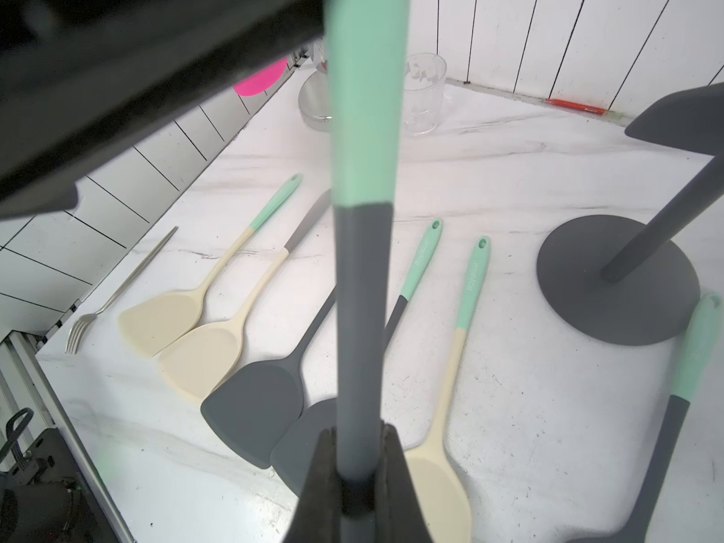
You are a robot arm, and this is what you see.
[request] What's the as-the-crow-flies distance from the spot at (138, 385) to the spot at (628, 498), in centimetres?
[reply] 53.5cm
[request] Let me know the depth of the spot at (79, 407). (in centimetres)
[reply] 40.0cm
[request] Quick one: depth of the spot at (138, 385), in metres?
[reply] 0.394m
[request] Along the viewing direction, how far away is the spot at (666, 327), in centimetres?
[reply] 29.7cm
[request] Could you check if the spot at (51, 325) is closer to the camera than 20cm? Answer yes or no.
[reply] no
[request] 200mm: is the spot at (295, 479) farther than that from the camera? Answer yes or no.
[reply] yes
